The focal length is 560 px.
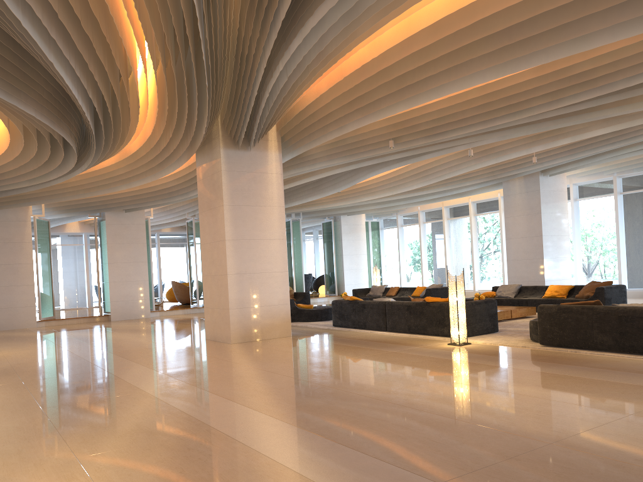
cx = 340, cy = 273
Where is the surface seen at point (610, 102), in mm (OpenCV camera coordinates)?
(4339, -2743, 8953)

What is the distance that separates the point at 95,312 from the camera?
19.9 metres

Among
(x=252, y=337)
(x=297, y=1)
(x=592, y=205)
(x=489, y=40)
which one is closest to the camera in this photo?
(x=297, y=1)

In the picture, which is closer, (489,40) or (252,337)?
(489,40)

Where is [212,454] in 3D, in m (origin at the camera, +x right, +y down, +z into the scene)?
(-0.87, 1.23, 3.78)

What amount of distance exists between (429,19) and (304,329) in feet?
23.7

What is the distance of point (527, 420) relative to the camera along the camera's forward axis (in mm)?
4183

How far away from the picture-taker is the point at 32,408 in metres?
5.54

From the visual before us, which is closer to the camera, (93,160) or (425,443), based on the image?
(425,443)

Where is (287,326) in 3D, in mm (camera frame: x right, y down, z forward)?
(-1013, 1014, 10662)

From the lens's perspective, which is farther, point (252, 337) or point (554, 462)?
point (252, 337)

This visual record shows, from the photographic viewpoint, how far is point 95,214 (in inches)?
748

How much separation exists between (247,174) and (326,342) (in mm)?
3461

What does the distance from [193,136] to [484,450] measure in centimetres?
841

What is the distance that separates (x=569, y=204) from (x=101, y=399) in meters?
15.5

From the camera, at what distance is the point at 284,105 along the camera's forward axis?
8.90 meters

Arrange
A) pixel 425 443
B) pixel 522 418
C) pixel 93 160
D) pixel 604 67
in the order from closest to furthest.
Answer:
pixel 425 443 < pixel 522 418 < pixel 604 67 < pixel 93 160

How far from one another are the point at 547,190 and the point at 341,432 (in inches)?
517

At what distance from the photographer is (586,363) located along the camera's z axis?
20.7ft

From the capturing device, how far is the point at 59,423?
4.87 m

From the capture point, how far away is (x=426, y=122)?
9.97 meters

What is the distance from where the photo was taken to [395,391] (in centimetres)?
539

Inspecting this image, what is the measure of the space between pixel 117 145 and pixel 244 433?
862 cm
